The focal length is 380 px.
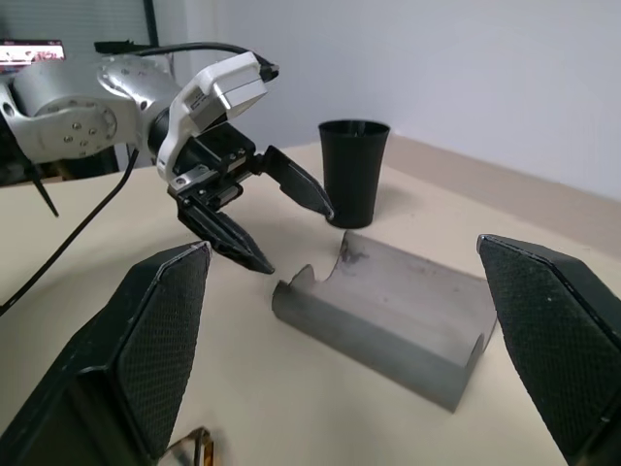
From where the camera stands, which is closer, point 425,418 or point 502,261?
point 502,261

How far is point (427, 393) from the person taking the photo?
246 mm

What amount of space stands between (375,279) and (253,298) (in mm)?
115

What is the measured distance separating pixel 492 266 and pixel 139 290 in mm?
81

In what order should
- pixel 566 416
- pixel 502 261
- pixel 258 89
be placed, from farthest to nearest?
pixel 258 89
pixel 502 261
pixel 566 416

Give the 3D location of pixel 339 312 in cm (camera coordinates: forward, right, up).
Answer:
(29.5, 2.6, -6.2)

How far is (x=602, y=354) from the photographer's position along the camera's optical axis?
6.0 cm

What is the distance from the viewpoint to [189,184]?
0.26 meters

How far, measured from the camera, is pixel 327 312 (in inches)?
11.77

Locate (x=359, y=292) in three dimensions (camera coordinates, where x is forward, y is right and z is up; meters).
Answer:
(0.345, 0.048, -0.055)

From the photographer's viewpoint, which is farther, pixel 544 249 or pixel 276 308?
pixel 276 308

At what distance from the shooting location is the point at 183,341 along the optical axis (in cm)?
8.0

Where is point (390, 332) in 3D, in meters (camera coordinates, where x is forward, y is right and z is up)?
(0.297, 0.066, -0.079)

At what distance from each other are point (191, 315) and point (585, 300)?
7.7 centimetres

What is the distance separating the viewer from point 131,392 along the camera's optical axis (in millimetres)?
60

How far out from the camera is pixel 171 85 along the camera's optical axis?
0.29 meters

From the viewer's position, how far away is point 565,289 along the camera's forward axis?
6.9 cm

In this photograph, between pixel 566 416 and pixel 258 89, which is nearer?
pixel 566 416

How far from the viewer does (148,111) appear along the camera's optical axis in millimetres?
280

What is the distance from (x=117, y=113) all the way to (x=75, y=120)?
2.8cm

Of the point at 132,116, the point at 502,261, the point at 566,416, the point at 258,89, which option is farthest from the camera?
the point at 132,116

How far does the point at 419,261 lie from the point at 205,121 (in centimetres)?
23.6

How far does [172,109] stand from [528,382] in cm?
24.6
